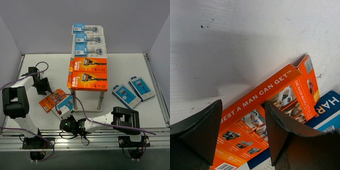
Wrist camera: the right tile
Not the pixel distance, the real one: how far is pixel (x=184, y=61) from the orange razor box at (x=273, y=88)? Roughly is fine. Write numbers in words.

Ten centimetres

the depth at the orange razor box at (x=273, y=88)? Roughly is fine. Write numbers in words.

Sixteen centimetres

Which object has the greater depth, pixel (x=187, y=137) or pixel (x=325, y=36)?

Pixel (x=325, y=36)

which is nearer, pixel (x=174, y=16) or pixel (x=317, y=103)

Pixel (x=174, y=16)

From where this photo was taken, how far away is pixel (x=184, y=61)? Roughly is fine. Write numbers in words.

Twelve centimetres

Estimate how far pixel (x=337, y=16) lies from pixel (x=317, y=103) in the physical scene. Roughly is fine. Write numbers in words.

Thirteen centimetres

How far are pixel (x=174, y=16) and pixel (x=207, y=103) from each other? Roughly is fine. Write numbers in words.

Nine centimetres

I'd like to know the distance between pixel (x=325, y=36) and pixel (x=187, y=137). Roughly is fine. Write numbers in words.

Eighteen centimetres

